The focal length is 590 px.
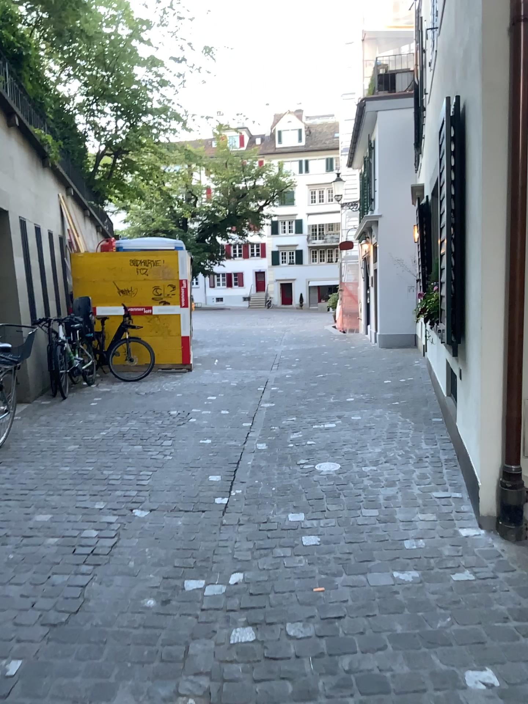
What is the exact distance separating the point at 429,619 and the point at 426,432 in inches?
112

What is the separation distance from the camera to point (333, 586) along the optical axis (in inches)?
101

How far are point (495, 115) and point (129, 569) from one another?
279cm

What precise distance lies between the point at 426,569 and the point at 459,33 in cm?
314

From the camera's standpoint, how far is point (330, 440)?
5.00 metres

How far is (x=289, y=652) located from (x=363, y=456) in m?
2.45

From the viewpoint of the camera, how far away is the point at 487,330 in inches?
113

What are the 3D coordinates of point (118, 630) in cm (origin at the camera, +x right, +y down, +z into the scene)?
(-56, 111, 228)

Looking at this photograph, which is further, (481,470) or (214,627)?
(481,470)

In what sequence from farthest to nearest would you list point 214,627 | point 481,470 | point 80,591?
point 481,470
point 80,591
point 214,627

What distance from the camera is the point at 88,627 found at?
229 centimetres

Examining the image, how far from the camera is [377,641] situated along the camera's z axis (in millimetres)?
2141

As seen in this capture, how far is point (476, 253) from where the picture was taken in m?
2.96

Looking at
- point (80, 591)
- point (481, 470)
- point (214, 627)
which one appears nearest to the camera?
point (214, 627)

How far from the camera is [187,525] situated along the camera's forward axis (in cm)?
333

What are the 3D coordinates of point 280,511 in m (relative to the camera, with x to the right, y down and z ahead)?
(0.10, 0.99, 3.48)

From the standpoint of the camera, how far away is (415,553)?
9.21 feet

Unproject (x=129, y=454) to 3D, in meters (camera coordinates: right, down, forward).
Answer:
(-1.10, 0.90, 4.80)

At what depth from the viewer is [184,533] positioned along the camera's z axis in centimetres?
321

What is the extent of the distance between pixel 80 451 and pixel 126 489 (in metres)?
1.11

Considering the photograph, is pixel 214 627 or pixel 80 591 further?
pixel 80 591

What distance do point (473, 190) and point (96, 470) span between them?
3.18 meters
